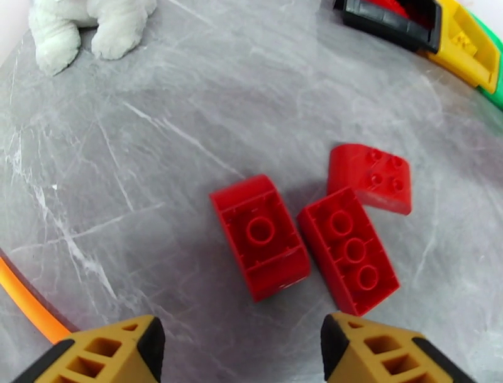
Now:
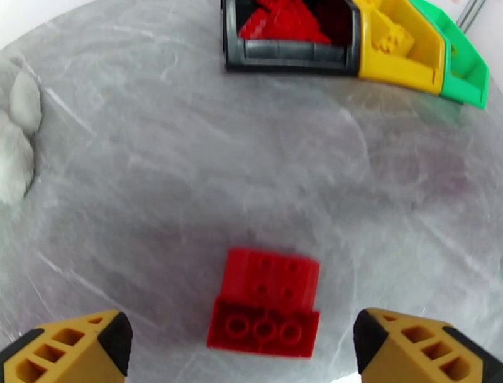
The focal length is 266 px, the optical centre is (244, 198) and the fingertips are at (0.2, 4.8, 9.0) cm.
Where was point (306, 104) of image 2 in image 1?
[397, 62]
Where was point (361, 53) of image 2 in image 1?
[441, 37]
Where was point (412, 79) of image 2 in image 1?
[474, 72]
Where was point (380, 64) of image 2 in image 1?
[453, 51]
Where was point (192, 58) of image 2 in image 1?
[307, 5]
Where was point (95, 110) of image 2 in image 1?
[217, 13]
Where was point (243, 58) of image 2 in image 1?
[357, 9]
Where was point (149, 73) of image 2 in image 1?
[269, 3]
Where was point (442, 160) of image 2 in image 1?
[493, 145]
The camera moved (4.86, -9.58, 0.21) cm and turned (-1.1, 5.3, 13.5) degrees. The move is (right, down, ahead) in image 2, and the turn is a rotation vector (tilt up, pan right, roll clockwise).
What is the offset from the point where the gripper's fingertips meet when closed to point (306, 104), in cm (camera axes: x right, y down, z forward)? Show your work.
In image 1: (397, 62)
Lens distortion: too large to triangulate
Depth ≈ 22.2 cm
Right of the camera ≈ 5.5 cm
Down from the camera ≈ -8.4 cm
Offset = (right, down, depth) − fingertips = (5.5, -8.4, 22.2) − (0.2, 4.8, 9.0) = (5.3, -13.2, 13.2) cm
Is that point where the fingertips would close? no
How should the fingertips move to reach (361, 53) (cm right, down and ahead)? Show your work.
In image 1: (441, 37)
Lens distortion: too large to triangulate
Depth ≈ 19.2 cm
Right of the camera ≈ 10.5 cm
Down from the camera ≈ -12.9 cm
Offset = (right, down, depth) − fingertips = (10.5, -12.9, 19.2) − (0.2, 4.8, 9.0) = (10.3, -17.7, 10.2) cm
Is that point where the fingertips would close? no
